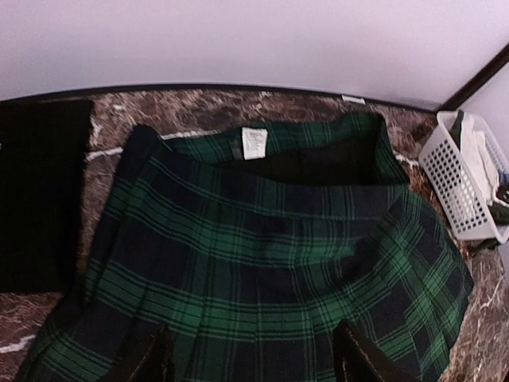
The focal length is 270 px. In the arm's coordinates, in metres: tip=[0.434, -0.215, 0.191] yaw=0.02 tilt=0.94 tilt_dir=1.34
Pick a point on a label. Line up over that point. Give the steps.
Label: at (253, 137)
Spot straight below the gripper: (198, 328)
Gap right in the image: about 0.055 m
Gap up in the image: about 0.222 m
Image right, in the arm's axes = (cos(yaw), sin(yaw)) = (cos(0.02), sin(0.02)) = (1.000, 0.020)
Image up, in the arm's axes = (-sin(yaw), cos(yaw)) = (-0.020, 1.000)
Move = gap right * image right + gap up * image up = 0.055 * (1.000, 0.020) + 0.222 * (-0.020, 1.000) = (0.051, 0.223) m
Goal = tip + move = (0.434, -0.215) + (0.051, 0.223) = (0.485, 0.008) m
Length of the move = sqrt(0.051^2 + 0.223^2) = 0.229 m
Lined up before moving (within 0.02 m)? 0.229 >= 0.02, so no
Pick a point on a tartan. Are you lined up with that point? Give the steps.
Tartan: at (251, 264)
Spot straight below the gripper: (198, 328)
Gap right in the image: about 0.057 m
Gap up in the image: about 0.068 m
Image right, in the arm's axes = (cos(yaw), sin(yaw)) = (cos(0.02), sin(0.02)) = (1.000, 0.020)
Image up, in the arm's axes = (-sin(yaw), cos(yaw)) = (-0.020, 1.000)
Move = gap right * image right + gap up * image up = 0.057 * (1.000, 0.020) + 0.068 * (-0.020, 1.000) = (0.056, 0.069) m
Goal = tip + move = (0.434, -0.215) + (0.056, 0.069) = (0.490, -0.146) m
Length of the move = sqrt(0.056^2 + 0.069^2) = 0.089 m
Lined up (within 0.02 m)? 0.089 >= 0.02, so no
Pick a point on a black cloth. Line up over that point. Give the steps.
Black cloth: at (43, 135)
Spot straight below the gripper: (198, 328)
Gap right in the image: about -0.203 m
Gap up in the image: about 0.185 m
Image right, in the arm's axes = (cos(yaw), sin(yaw)) = (cos(0.02), sin(0.02)) = (1.000, 0.020)
Image up, in the arm's axes = (-sin(yaw), cos(yaw)) = (-0.020, 1.000)
Move = gap right * image right + gap up * image up = -0.203 * (1.000, 0.020) + 0.185 * (-0.020, 1.000) = (-0.207, 0.181) m
Goal = tip + move = (0.434, -0.215) + (-0.207, 0.181) = (0.227, -0.034) m
Length of the move = sqrt((-0.207)^2 + 0.181^2) = 0.275 m
Lined up before moving (within 0.02 m)? 0.275 >= 0.02, so no
